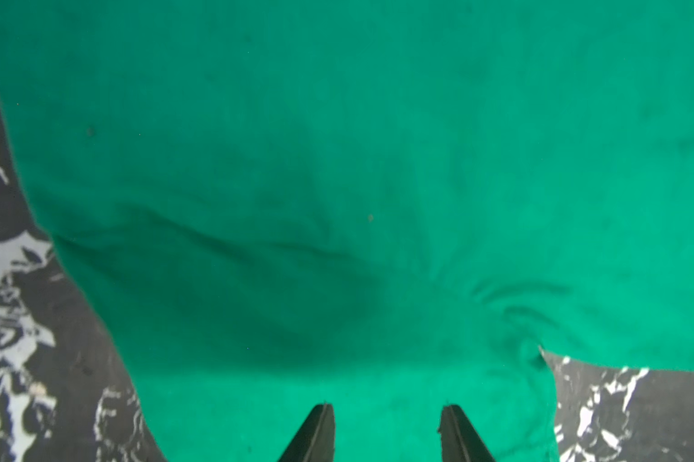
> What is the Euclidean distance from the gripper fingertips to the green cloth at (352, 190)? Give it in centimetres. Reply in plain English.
It measures 8.2 centimetres.
